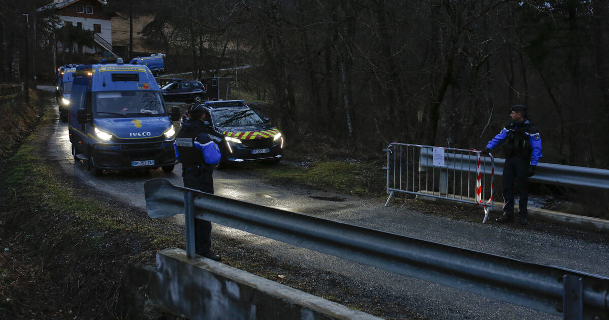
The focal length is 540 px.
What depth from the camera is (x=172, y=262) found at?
5243 mm

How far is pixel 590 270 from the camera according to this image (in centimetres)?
635

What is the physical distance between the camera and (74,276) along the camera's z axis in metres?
6.91

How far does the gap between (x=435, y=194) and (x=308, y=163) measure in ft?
21.7

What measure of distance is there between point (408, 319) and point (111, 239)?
14.6 feet

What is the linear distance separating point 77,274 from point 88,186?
17.4ft

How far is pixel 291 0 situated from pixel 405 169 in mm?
9099

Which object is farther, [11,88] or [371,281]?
[11,88]

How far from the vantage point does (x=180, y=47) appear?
23172 millimetres

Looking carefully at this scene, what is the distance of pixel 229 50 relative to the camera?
1011 inches

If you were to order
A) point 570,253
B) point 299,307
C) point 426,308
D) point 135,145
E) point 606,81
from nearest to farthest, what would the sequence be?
point 299,307 < point 426,308 < point 570,253 < point 135,145 < point 606,81

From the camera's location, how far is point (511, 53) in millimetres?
26993

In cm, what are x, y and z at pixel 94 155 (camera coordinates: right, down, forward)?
(-503, -11, 1285)

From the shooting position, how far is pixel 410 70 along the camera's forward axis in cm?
1770

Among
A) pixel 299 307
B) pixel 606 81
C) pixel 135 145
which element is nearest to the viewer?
pixel 299 307

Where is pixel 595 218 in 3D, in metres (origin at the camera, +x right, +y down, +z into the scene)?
(4.43, 0.89, 8.15)

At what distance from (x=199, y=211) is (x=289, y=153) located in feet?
41.6

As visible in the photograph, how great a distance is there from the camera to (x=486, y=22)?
48.0 ft

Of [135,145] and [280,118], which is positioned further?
[280,118]

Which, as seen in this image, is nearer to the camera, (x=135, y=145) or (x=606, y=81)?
(x=135, y=145)

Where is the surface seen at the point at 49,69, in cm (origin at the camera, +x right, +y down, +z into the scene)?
(-3067, -1085, 6426)

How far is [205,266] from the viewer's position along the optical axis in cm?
495

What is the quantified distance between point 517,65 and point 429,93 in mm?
14592
